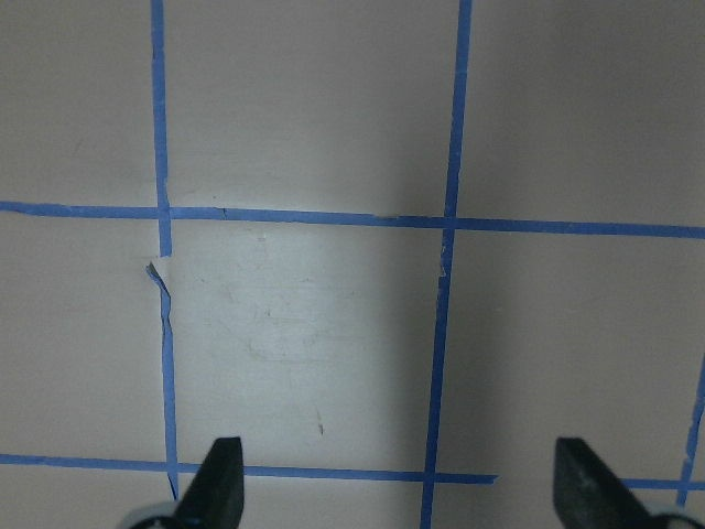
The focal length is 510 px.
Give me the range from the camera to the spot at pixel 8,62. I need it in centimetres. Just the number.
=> 41.0
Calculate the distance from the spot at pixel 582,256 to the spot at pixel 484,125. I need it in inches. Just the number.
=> 5.5
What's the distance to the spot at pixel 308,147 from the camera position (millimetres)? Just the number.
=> 422
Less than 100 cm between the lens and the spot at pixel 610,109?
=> Yes.
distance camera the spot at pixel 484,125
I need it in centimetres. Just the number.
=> 41.8
